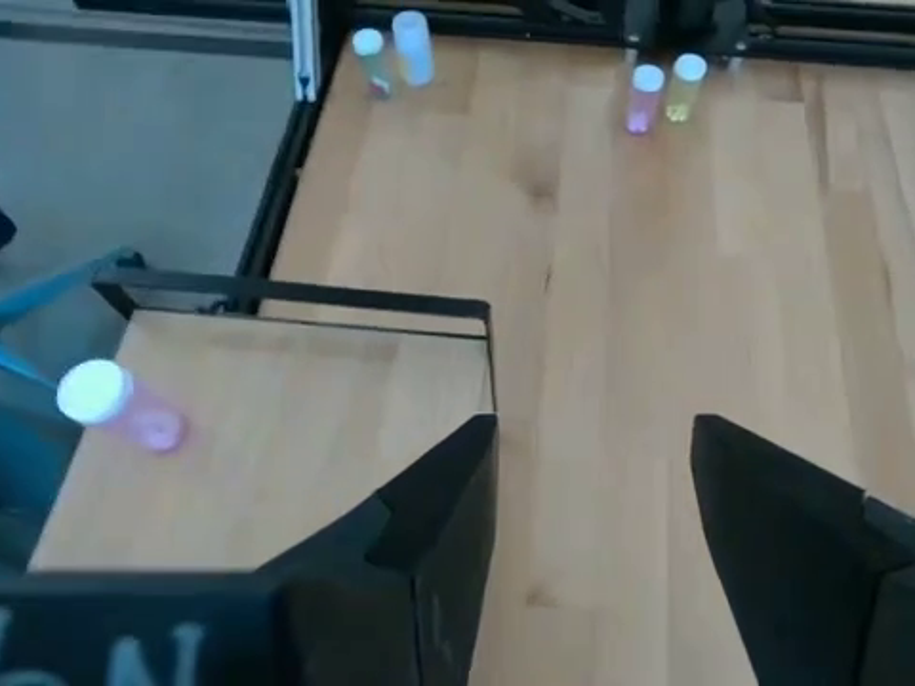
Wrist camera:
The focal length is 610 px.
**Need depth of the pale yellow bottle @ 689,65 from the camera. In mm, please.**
546 millimeters

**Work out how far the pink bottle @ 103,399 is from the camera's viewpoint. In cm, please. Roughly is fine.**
25 centimeters

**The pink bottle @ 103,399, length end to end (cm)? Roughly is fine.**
6 centimeters

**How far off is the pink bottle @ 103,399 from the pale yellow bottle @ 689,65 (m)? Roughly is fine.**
0.51 meters

